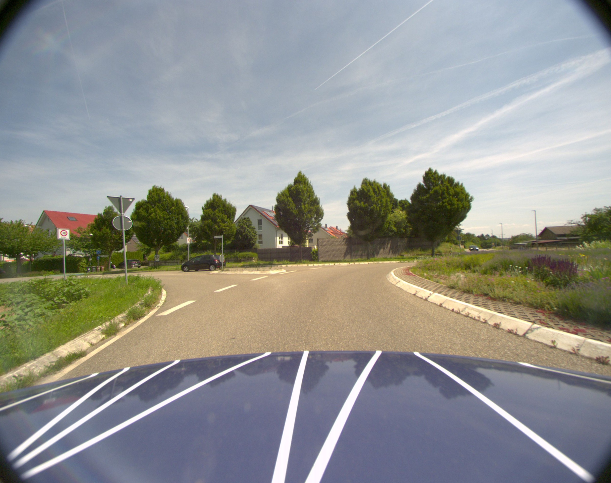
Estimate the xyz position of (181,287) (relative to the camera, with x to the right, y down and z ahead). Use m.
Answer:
(-6.03, 2.10, 10.35)

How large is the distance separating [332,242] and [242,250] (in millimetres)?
13228

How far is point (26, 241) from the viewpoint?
27533mm

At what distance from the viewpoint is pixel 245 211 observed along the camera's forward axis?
40.3 metres

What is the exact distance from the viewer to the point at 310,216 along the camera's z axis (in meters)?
21.2

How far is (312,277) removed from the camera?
11267 mm

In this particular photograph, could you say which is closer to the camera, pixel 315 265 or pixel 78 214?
pixel 315 265

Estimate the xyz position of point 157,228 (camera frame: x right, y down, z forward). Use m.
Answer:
(-16.52, -1.70, 23.72)

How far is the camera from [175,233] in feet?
82.0

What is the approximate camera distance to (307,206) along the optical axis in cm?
2008

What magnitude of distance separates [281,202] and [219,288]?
12735 millimetres

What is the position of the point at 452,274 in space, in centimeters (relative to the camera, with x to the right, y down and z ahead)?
(574, 122, 847)

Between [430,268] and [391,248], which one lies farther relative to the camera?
[391,248]

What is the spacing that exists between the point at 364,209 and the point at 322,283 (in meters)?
14.9

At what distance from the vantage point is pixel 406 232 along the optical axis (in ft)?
108

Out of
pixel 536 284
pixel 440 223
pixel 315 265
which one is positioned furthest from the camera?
pixel 440 223

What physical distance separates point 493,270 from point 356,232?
684 inches

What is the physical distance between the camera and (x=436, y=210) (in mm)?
24422

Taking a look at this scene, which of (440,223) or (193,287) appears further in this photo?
(440,223)

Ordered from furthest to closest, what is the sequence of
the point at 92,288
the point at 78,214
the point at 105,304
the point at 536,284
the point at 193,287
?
1. the point at 78,214
2. the point at 92,288
3. the point at 193,287
4. the point at 105,304
5. the point at 536,284

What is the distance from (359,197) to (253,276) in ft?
51.6

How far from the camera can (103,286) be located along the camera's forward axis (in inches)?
452

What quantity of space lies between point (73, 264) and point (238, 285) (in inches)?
1588
